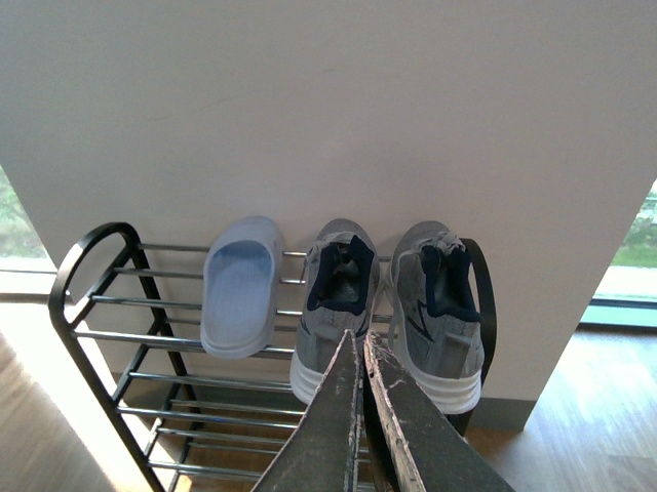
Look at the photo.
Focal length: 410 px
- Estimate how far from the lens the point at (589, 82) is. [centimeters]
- Approx. 44.1 centimeters
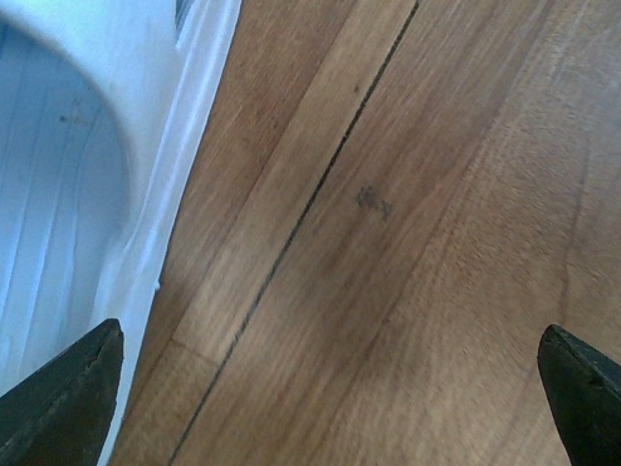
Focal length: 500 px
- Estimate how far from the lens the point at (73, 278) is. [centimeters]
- Approx. 13.2 centimeters
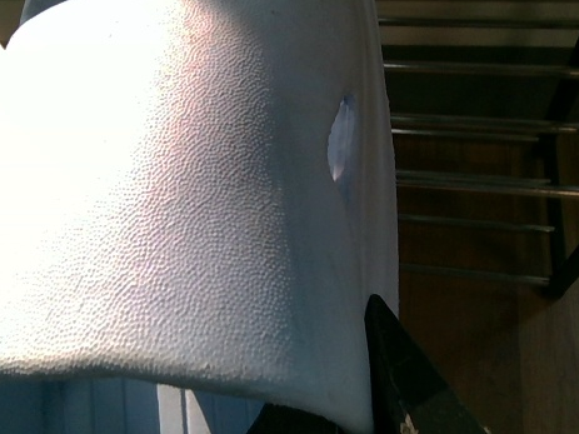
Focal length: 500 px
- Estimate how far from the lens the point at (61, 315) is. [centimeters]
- Approx. 6.2 centimeters
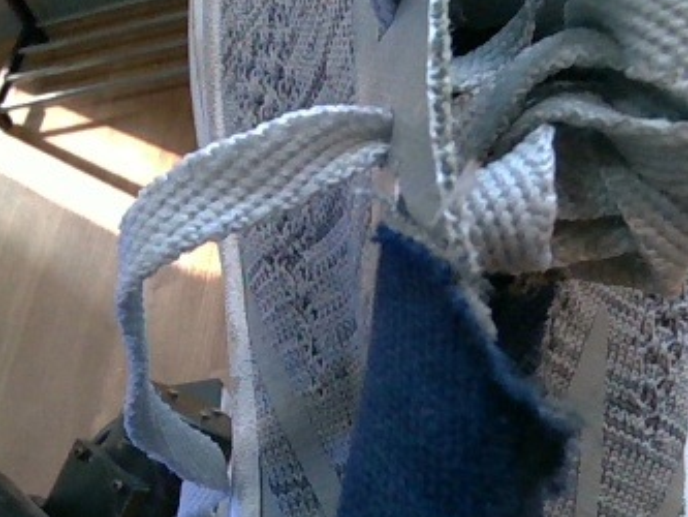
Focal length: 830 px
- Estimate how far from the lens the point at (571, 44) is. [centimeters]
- Approx. 7.3 centimeters
